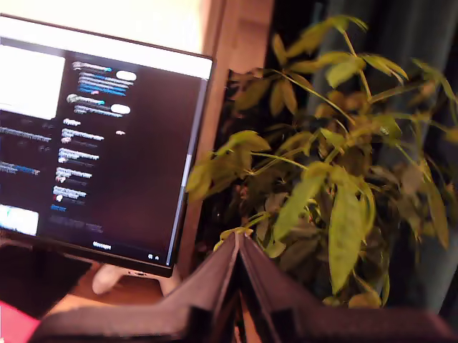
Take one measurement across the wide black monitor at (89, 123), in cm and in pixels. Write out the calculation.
Physical size ~ 32.2 cm
Endpoints: (65, 251), (106, 37)
Apparent size = sqrt((106 - 65)**2 + (251 - 37)**2) = 218 px
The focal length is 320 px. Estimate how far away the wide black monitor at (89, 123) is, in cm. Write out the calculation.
Distance from the camera = focal length * physical size / apparent size = 320 * 32.2 / 218 = 47.3 cm
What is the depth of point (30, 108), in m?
0.473
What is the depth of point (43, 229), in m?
0.495
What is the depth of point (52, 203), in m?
0.488
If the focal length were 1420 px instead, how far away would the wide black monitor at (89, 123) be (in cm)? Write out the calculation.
Distance from the camera = focal length * physical size / apparent size = 1420 * 32.2 / 218 = 209.7 cm
